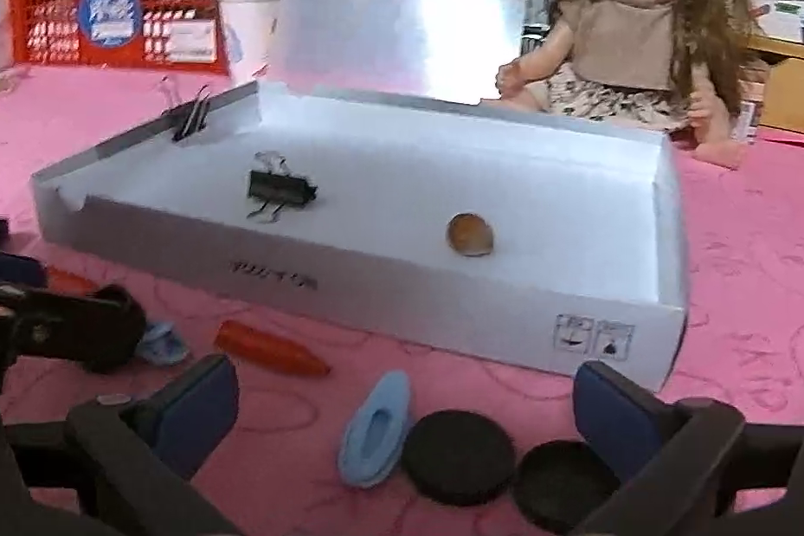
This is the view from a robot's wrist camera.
Input: If the photo were rotated 180 degrees, would the black binder clip be to the left or right of the brown nut at pixel [471, 233]?
A: right B: left
Output: A
Input: If the brown nut at pixel [471, 233] and the black binder clip were packed in a box in reverse order from how the photo shows them, which side would the black binder clip be on, left or right?
A: left B: right
Output: B
